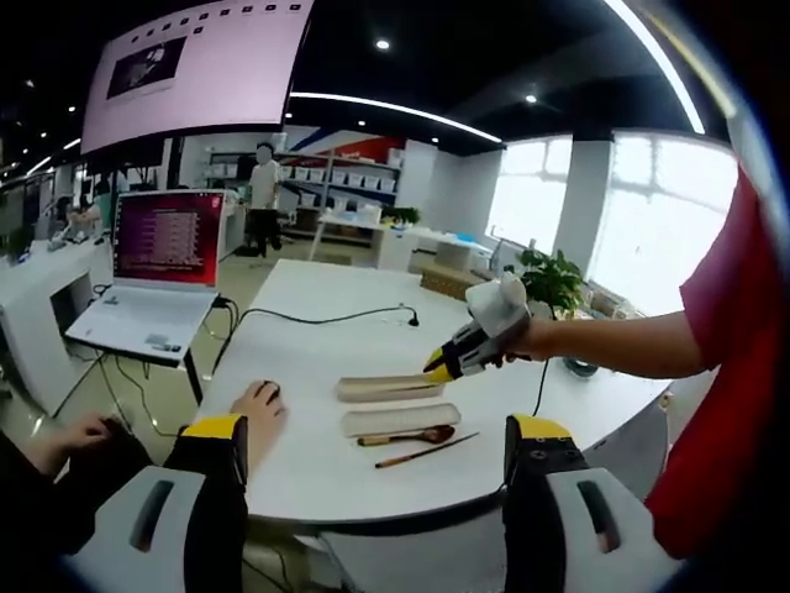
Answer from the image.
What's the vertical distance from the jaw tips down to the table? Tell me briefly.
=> The tool tip's height over the table is 290 mm.
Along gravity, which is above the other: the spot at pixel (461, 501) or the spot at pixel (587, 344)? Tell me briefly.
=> The one that's higher is the spot at pixel (587, 344).
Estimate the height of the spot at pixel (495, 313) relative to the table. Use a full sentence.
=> Relative to the table, the height of the spot at pixel (495, 313) is 281 mm.
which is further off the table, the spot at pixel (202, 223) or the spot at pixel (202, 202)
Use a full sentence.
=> Of the spot at pixel (202, 223) and the spot at pixel (202, 202), the spot at pixel (202, 202) is higher.
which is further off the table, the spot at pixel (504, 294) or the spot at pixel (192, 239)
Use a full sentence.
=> Of the spot at pixel (504, 294) and the spot at pixel (192, 239), the spot at pixel (504, 294) is higher.
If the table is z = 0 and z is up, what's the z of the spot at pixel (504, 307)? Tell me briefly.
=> The spot at pixel (504, 307) is 293 mm above the table.
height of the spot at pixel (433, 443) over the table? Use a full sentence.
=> Relative to the table, the height of the spot at pixel (433, 443) is 0 mm.
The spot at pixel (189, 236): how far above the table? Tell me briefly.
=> The spot at pixel (189, 236) is 254 mm above the table.
